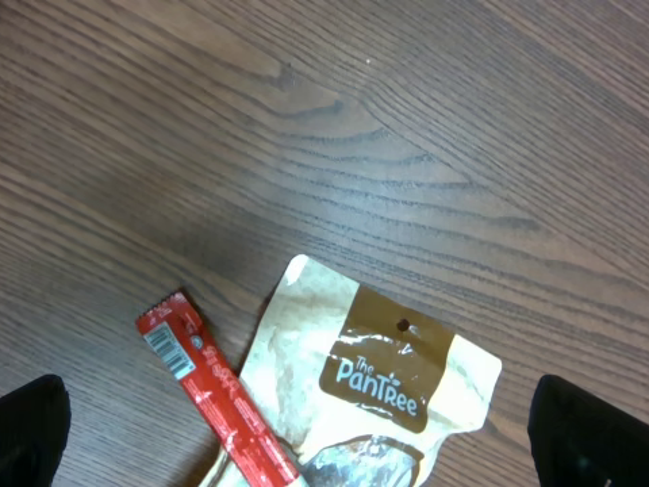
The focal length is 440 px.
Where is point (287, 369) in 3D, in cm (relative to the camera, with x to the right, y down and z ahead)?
(-2.2, 7.2, 25.0)

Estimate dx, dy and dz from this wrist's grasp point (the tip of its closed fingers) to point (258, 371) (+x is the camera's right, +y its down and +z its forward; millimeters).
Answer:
(-30, 40, 158)

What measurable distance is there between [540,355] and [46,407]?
296 mm

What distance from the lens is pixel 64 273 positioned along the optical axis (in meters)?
0.239

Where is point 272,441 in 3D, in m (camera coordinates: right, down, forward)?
(-0.030, 0.113, 0.247)

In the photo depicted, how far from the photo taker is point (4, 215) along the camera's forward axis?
22.9 centimetres

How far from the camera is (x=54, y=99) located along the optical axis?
0.742 feet

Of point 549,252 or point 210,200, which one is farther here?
point 549,252

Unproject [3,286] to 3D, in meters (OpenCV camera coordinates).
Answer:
(-0.181, 0.024, 0.233)

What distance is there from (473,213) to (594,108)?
0.100m

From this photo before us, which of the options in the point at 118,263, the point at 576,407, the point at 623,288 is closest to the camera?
the point at 576,407

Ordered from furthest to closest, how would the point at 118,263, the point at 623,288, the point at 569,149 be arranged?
the point at 623,288 > the point at 569,149 > the point at 118,263

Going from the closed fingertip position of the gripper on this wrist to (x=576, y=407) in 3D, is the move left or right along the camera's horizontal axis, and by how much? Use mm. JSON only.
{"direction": "right", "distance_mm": 52}

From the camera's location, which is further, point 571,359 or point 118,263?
point 571,359

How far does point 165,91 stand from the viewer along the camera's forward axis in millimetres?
236

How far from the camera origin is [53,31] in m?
0.222

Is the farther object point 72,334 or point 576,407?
point 72,334

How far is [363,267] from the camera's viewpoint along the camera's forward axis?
27.0 cm

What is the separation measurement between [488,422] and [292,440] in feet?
0.447

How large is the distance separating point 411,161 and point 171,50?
15.1 centimetres

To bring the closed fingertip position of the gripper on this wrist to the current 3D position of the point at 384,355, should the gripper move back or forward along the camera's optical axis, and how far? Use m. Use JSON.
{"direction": "forward", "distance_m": 0.166}

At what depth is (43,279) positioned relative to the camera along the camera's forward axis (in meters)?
0.237

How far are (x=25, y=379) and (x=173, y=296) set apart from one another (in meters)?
0.100

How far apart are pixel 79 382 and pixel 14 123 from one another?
15.0 centimetres

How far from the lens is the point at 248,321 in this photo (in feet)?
0.857

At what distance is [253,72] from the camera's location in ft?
0.800

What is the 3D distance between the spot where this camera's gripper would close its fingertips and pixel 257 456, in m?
0.177
